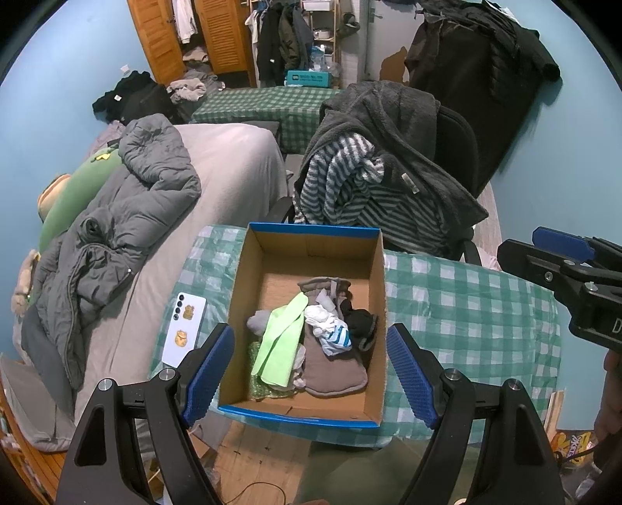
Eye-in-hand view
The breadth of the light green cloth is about 6.0cm.
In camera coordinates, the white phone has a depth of 42.3cm.
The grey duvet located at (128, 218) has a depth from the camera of 74.8cm.
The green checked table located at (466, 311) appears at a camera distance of 41.9cm.
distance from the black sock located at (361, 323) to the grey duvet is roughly 94.3cm
